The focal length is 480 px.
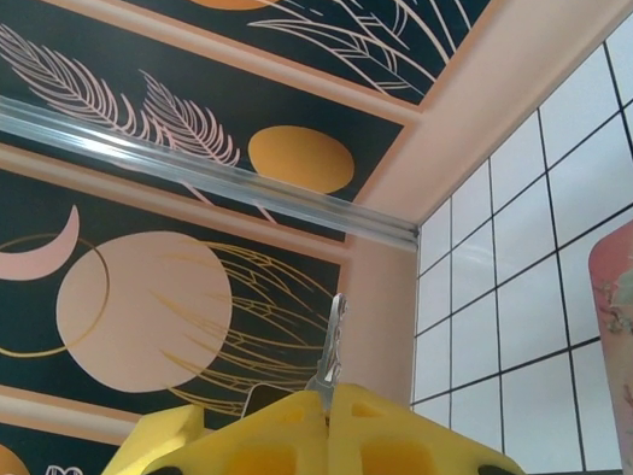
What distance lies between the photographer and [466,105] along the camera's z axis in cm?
62.8

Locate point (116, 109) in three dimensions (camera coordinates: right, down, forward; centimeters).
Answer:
(-31.0, -19.9, 73.5)

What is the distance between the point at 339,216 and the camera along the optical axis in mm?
860

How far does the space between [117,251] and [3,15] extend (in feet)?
1.133

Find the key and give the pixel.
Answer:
(332, 338)

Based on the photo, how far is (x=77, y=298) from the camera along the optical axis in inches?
26.84

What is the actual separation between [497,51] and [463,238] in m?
0.242

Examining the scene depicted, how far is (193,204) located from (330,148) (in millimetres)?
251

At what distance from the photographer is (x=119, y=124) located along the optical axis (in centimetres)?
76.4

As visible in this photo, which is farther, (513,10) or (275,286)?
(275,286)

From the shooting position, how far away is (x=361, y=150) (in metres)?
0.736

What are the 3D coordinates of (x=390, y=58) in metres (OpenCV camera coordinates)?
(0.091, -0.221, 0.587)

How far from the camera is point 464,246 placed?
646 millimetres

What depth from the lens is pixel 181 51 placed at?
0.624m

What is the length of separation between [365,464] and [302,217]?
0.783 meters

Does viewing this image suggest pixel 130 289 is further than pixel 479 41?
Yes

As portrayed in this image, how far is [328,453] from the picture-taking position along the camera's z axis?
0.217 ft

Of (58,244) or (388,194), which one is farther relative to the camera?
(388,194)
